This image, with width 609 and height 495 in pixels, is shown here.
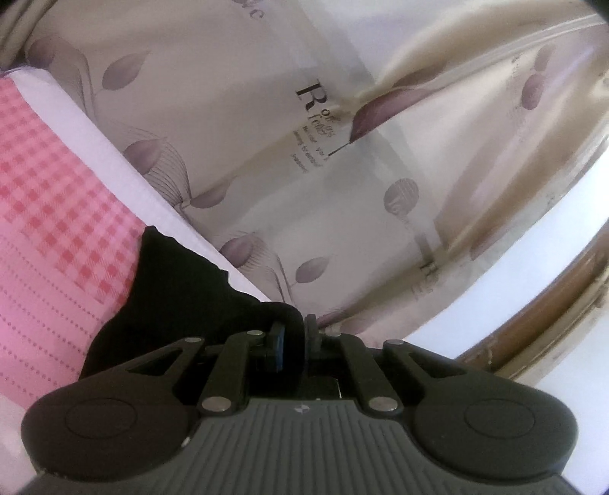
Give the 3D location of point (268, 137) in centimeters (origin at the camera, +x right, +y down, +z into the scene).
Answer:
(-5.3, -18.2, 40.2)

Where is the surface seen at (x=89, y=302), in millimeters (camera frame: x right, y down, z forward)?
(-205, 44, 211)

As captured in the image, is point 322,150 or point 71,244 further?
point 322,150

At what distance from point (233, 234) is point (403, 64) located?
40.6 centimetres

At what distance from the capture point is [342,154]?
0.438 m

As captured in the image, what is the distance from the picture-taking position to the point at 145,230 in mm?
332

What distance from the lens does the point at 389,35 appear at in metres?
0.320

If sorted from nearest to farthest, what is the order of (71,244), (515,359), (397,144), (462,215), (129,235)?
(71,244) → (129,235) → (397,144) → (462,215) → (515,359)

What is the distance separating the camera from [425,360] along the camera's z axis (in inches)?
3.12

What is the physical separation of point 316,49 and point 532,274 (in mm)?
1011

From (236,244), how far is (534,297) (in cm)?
117.9

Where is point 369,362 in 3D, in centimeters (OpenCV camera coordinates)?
(2.0, 3.2, 8.0)

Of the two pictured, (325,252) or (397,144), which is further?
(325,252)

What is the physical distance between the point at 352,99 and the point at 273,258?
32.0 centimetres

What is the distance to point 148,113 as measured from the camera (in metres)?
0.349

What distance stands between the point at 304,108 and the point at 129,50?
0.296 m

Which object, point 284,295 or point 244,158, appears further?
point 284,295

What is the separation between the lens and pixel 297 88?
1.200 ft

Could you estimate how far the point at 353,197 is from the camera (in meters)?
0.490

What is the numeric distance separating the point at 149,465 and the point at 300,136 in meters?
0.426

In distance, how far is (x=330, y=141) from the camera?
36.1cm

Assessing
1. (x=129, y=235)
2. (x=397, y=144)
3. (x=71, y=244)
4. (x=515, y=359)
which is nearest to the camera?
(x=71, y=244)

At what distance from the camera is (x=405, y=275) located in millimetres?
621
